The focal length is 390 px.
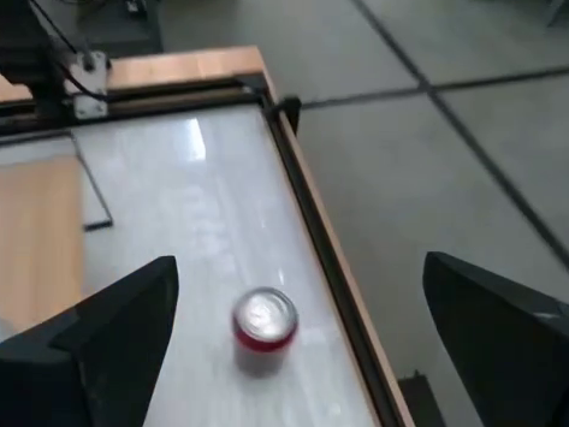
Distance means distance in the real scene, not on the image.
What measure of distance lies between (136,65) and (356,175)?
1.156 m

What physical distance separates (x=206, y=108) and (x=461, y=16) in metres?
2.647

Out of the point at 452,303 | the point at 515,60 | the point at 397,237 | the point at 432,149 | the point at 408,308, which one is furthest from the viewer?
the point at 515,60

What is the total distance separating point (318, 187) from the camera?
167.9 cm

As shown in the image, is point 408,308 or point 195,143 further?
point 408,308

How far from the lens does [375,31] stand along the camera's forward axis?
248.0 centimetres

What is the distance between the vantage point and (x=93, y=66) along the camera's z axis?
68.6 centimetres

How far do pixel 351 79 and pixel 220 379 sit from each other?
198.8cm

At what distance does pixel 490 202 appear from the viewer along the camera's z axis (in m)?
1.714

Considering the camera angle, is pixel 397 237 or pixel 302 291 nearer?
pixel 302 291

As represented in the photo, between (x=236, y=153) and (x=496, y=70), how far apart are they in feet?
7.381

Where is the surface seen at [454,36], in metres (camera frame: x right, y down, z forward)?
(1.071, -1.120, 2.524)

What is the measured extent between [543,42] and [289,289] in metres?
2.874

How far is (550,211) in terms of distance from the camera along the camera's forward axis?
171.7 cm

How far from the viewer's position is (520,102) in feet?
7.084

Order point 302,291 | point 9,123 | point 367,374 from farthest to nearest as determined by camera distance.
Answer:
1. point 9,123
2. point 302,291
3. point 367,374

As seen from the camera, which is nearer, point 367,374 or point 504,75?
point 367,374

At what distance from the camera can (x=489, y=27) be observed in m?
2.630

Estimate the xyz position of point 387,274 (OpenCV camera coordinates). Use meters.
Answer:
(0.378, 0.226, 1.466)

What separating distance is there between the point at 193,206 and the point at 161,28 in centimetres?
207.7

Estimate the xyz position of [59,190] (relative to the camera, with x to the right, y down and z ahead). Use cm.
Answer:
(-24.0, -2.4, 40.2)

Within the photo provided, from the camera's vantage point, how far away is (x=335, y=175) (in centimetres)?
172.6

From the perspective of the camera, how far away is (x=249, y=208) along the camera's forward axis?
1.941 feet
